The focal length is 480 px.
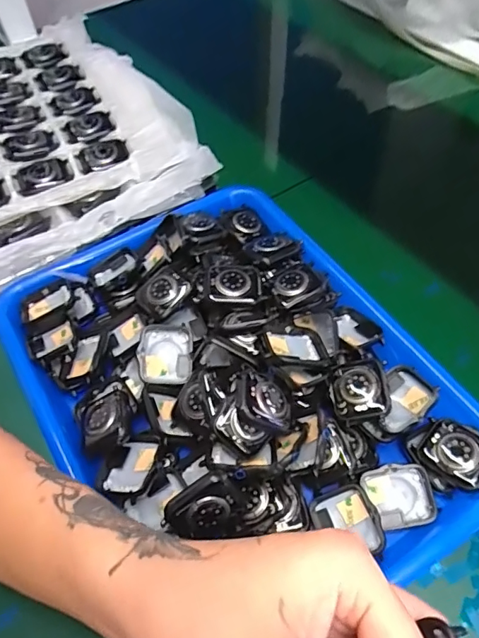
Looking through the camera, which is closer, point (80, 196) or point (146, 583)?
point (146, 583)

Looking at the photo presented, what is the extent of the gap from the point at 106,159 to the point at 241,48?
57.9cm

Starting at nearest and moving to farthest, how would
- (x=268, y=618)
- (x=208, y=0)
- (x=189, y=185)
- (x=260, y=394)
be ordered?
(x=268, y=618), (x=260, y=394), (x=189, y=185), (x=208, y=0)

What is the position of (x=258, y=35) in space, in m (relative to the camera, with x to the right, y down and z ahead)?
(0.033, -0.491, 0.880)

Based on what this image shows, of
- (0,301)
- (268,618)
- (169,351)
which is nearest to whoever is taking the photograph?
(268,618)

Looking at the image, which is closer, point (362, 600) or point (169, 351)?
point (362, 600)

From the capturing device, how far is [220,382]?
30.9 cm

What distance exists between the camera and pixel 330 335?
1.098 ft

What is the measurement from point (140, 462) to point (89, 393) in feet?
0.22

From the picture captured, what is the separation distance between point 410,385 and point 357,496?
3.28 inches

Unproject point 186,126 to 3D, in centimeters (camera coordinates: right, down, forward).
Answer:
(-4.7, -17.3, 45.3)

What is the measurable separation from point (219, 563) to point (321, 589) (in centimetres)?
3.6

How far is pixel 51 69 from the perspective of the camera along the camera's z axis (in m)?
0.53

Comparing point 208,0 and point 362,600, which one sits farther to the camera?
point 208,0

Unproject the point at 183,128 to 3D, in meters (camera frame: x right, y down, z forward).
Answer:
(-0.051, -0.171, 0.451)

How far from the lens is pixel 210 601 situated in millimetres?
154

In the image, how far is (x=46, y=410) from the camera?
0.34m

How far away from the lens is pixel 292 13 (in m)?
0.83

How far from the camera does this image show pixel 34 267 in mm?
392

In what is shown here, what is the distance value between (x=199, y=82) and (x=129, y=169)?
56.9 centimetres

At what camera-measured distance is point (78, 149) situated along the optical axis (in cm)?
45.1

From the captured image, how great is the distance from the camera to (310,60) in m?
0.88

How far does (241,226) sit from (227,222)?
12mm
